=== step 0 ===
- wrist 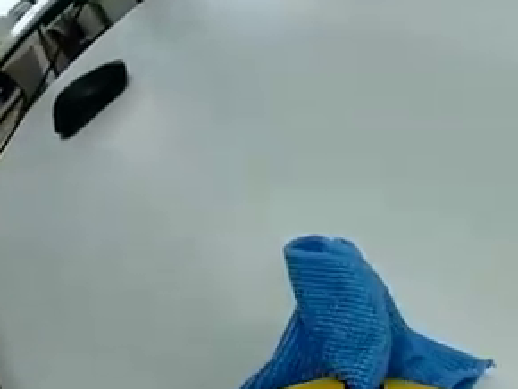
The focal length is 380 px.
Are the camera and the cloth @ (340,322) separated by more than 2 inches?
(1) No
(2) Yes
(2)
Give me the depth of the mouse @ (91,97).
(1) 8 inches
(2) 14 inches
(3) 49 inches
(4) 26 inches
(2)
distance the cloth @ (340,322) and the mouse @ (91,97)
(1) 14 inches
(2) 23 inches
(1)
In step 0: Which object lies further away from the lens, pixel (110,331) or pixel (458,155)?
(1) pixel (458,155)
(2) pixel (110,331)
(2)
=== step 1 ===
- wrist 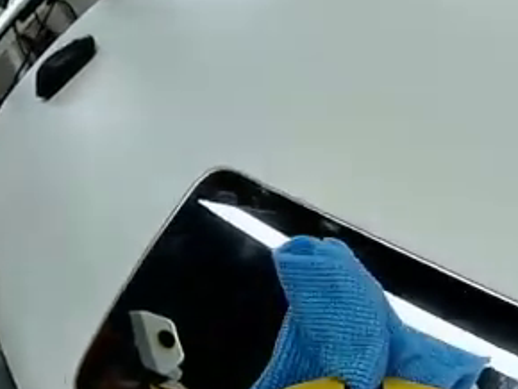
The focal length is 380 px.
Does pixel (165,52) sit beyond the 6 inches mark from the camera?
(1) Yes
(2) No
(1)
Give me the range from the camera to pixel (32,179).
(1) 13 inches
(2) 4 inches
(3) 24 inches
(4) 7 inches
(1)
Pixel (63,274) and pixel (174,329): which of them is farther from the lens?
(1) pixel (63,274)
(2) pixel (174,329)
(1)
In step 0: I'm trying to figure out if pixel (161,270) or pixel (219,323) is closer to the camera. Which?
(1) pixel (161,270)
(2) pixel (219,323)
(2)
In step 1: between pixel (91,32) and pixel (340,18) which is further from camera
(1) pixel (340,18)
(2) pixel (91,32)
(2)
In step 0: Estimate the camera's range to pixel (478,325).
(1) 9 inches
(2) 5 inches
(2)
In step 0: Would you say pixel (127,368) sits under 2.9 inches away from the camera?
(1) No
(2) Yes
(1)
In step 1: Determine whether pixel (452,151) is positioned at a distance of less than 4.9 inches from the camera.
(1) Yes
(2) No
(2)
